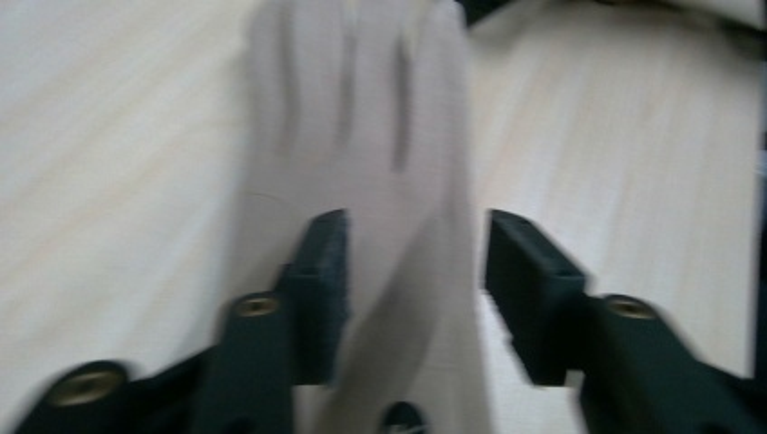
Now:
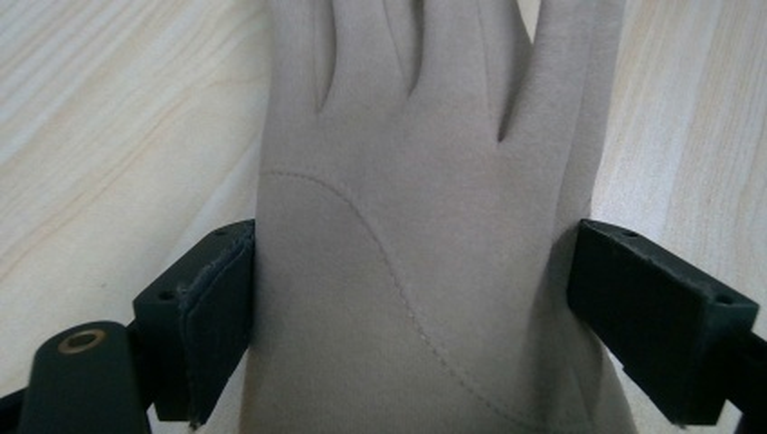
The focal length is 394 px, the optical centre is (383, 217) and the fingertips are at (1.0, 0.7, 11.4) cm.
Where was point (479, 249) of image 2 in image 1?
[384, 243]
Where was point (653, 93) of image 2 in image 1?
[528, 153]
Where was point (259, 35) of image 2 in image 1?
[245, 90]
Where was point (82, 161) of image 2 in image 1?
[107, 175]
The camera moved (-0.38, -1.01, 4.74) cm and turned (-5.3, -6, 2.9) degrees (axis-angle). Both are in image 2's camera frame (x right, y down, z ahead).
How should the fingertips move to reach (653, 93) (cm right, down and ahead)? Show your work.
In image 1: (528, 153)
Lens distortion: small
Corrected for the turn = (528, 153) rotated by (5.3, 6, -2.9) degrees = (576, 102)
Disparity in x = 576 − 653 = -77 px
Pixels from centre = 576 − 383 = 193 px
Depth = (focal length × move right − pixels from centre × move ahead) ÷ disparity = (394 × (-0.38) − 193 × 4.74) ÷ (-77) = (-149.72 − 914.82) ÷ (-77) = -1064.54 ÷ (-77) = 13.8 cm
Right of the camera ≈ 9.6 cm
Down from the camera ≈ -4.4 cm
Offset = (right, down, depth) − fingertips = (9.6, -4.4, 13.8) − (1.0, 0.7, 11.4) = (8.6, -5.1, 2.4) cm
Between the fingers? no
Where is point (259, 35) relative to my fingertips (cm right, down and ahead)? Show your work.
In image 1: (245, 90)
Lens distortion: small
Corrected for the turn = (245, 90) rotated by (5.3, 6, -2.9) degrees = (279, 59)
Disparity in y = 59 − 35 = 24 px
Pixels from centre = 59 − 217 = -158 px
Depth = (focal length × move down − pixels from centre × move ahead) ÷ disparity = (394 × (-1.01) − (-158) × 4.74) ÷ 24 = (-397.94 − (-748.92)) ÷ 24 = 350.98 ÷ 24 = 14.6 cm
Right of the camera = (x − centre x) × depth ÷ focal length = (259 − 383) × 14.6 ÷ 394 = -4.6 cm
Down from the camera = (y − centre y) × depth ÷ focal length = (35 − 217) × 14.6 ÷ 394 = -6.7 cm
Offset = (right, down, depth) − fingertips = (-4.6, -6.7, 14.6) − (1.0, 0.7, 11.4) = (-5.6, -7.4, 3.2) cm
Between the fingers? no
